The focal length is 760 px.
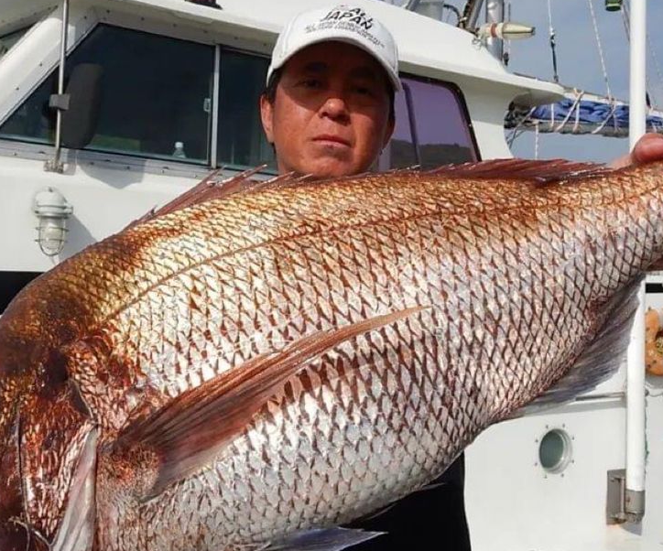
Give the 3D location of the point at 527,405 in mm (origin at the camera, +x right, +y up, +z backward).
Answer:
(378, -252, -1432)

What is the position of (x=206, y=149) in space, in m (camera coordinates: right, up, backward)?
(-0.60, 0.61, -3.77)

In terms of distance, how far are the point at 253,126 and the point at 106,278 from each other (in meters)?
2.67

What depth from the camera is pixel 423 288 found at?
136cm

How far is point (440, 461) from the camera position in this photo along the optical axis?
1.31 meters

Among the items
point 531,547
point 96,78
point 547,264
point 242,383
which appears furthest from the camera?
point 531,547

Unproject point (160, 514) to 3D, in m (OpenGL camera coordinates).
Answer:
(-0.26, -0.37, -1.18)

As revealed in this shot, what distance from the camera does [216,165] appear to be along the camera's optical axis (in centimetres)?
377

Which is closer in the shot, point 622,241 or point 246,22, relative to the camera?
point 622,241

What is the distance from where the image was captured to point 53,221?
3.18m

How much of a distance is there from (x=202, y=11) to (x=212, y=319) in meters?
2.71

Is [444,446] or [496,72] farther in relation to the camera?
[496,72]

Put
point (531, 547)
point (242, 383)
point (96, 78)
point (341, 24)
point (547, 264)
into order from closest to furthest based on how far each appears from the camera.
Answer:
point (242, 383), point (547, 264), point (341, 24), point (96, 78), point (531, 547)

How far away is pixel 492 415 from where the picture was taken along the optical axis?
1371 mm

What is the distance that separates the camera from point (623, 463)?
4515 mm

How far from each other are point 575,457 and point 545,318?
322 cm

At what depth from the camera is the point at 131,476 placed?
119cm

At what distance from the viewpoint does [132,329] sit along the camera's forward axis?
49.5 inches

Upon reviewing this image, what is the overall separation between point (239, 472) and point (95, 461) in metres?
0.22

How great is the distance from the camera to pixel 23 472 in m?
1.20

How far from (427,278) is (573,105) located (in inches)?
231

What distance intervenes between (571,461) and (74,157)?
124 inches

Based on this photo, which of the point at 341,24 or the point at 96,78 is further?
the point at 96,78
